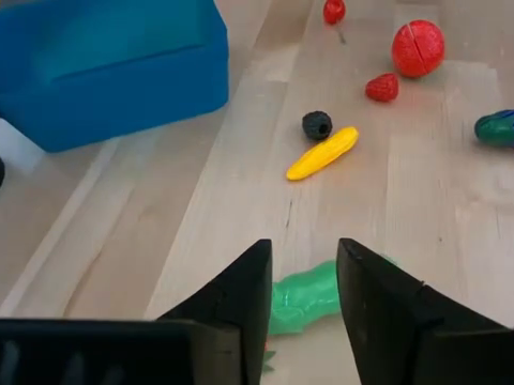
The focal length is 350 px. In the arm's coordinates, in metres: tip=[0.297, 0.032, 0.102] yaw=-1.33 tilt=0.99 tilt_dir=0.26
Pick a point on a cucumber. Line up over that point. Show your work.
Cucumber: pixel (307, 299)
Spot straight below the gripper: (292, 338)
Error right in the picture ≈ 0.008 m
Error up in the picture ≈ 0.017 m
Picture right, in the arm's axes = (cos(yaw), sin(yaw)) = (cos(-1.33), sin(-1.33)) = (0.238, -0.971)
Picture up, in the arm's axes = (-sin(yaw), cos(yaw)) = (0.971, 0.238)
Move = error right × picture right + error up × picture up = 0.008 × (0.238, -0.971) + 0.017 × (0.971, 0.238) = (0.018, -0.004) m
Target = tip + move = (0.297, 0.032) + (0.018, -0.004) = (0.315, 0.028) m
Distance to move = √(0.018² + (-0.004)²) = 0.018 m
Lined up already (within 0.02 m)? 0.018 < 0.02, so yes
